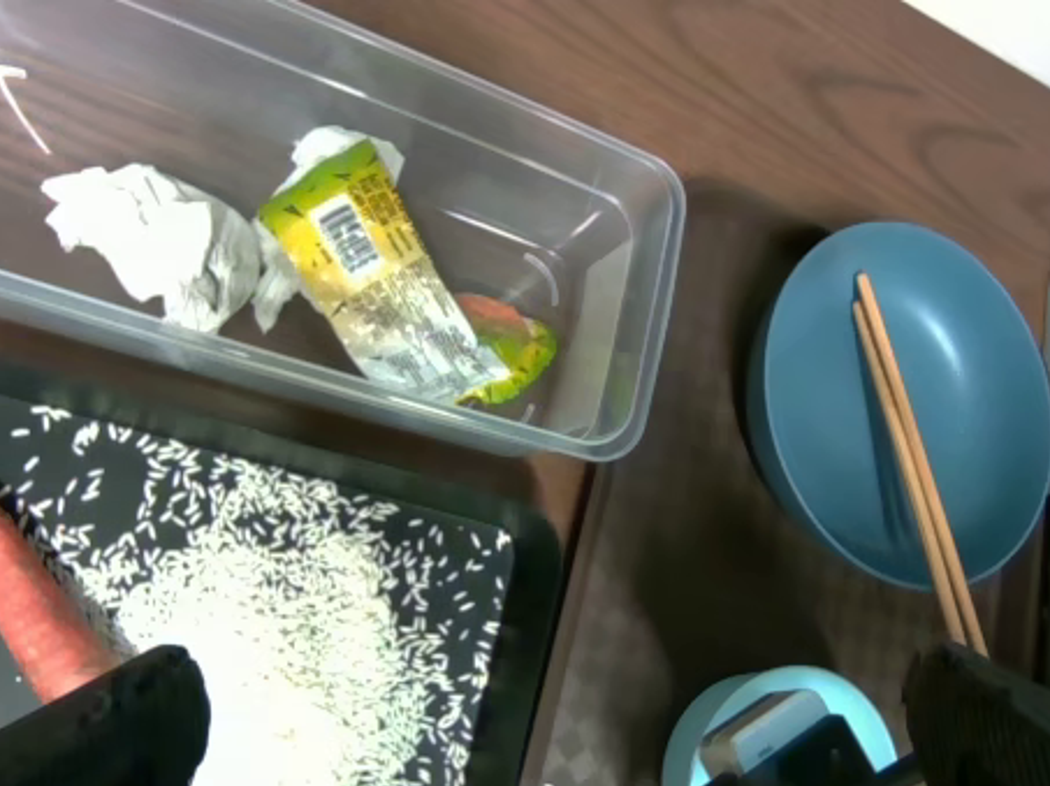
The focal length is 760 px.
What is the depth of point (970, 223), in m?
0.514
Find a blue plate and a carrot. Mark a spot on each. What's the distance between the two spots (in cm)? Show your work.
Blue plate: pixel (956, 325), depth ≈ 45.8 cm
Carrot: pixel (61, 652), depth ≈ 27.8 cm
Gap in the image plane ≈ 45.3 cm
Depth gap = 45.8 - 27.8 = 18.0 cm
Total distance = √(gap in the image plane² + depth gap²) = √(45.3² + 18.0²) = 48.7 cm
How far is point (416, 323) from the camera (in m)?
0.323
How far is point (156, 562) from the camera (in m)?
0.313
